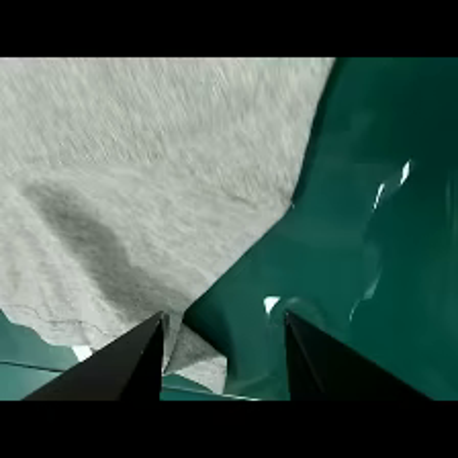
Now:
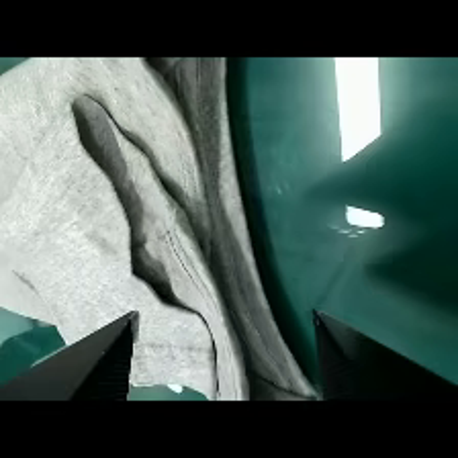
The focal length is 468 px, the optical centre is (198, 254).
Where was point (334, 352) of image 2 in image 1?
on the gripper
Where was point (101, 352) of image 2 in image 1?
on the gripper
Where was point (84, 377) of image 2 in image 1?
on the gripper
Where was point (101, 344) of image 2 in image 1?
on the gripper
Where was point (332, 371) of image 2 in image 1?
on the gripper
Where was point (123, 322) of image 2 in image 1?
on the gripper
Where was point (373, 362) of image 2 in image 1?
on the gripper
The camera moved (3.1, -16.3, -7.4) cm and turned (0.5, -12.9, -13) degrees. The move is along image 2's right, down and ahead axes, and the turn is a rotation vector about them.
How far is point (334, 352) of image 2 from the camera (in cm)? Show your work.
Match in image 1: it moves with the camera, so can't triangulate
Estimated depth ≈ 14.6 cm
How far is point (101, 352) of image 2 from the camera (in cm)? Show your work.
Match in image 1: it moves with the camera, so can't triangulate
Estimated depth ≈ 13.2 cm
